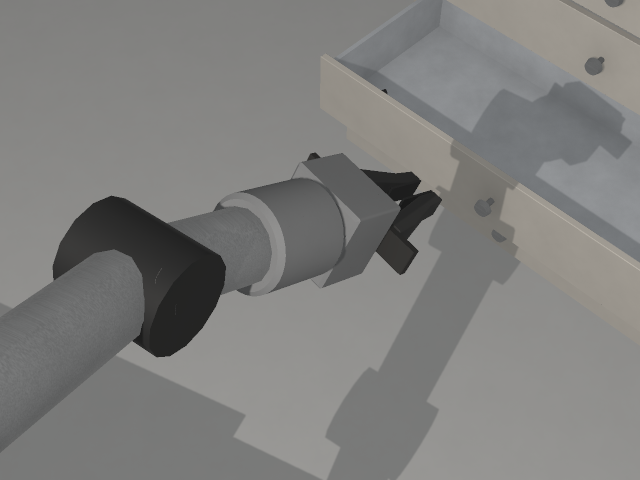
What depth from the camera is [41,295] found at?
42.5cm

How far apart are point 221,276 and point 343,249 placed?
0.10 metres

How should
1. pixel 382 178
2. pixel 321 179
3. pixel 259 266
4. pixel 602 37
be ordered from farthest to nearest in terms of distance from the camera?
pixel 602 37, pixel 382 178, pixel 321 179, pixel 259 266

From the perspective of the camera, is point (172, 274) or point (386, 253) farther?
point (386, 253)

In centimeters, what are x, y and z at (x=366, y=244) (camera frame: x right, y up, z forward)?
(2.7, -0.3, 58.7)

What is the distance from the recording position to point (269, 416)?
170.4 cm

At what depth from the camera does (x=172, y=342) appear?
18.94 inches

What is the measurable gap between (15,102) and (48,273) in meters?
0.47

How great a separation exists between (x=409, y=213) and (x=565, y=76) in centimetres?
120.1

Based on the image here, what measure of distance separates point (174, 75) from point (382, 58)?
584 mm

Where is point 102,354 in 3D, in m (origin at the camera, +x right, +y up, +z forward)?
(-0.092, -0.048, 0.429)

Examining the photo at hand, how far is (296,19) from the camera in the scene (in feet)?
7.60

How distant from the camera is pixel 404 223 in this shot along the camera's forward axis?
1.998 ft

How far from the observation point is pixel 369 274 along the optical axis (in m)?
1.88

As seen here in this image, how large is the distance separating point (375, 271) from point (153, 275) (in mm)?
1444

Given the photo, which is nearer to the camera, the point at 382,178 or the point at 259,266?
the point at 259,266

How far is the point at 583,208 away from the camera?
5.344ft

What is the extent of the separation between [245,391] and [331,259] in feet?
3.96

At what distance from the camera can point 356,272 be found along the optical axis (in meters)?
0.61

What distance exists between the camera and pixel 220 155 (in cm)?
206.2

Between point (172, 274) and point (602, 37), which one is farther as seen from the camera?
point (602, 37)

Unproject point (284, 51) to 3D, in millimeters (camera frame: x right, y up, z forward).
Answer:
(-79, 417, 2252)

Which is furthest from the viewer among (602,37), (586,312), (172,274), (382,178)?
(586,312)
